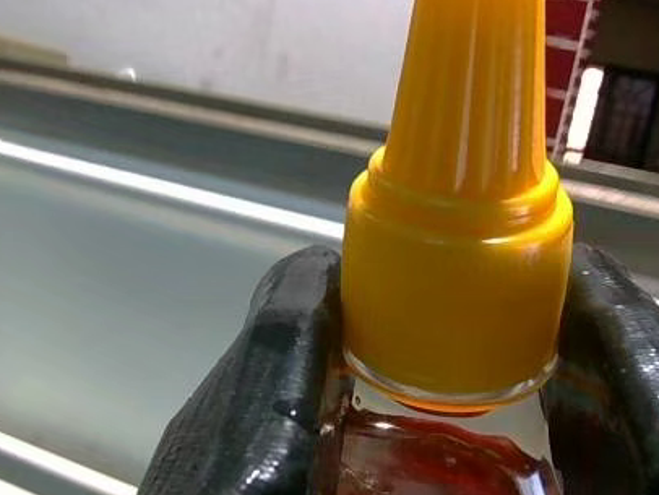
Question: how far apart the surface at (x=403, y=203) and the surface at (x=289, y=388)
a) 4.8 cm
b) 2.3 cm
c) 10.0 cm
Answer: b)

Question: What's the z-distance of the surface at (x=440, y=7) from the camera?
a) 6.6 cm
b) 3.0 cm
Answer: a)

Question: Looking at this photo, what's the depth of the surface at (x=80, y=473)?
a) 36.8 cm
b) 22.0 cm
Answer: b)

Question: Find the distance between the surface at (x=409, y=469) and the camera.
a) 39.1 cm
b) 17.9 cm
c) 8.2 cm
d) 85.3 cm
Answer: c)

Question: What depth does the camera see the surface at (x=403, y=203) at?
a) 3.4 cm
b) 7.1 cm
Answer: b)

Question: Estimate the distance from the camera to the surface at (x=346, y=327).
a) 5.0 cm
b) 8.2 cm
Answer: b)

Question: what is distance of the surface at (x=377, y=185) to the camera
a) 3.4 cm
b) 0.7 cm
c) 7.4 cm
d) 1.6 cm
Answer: c)

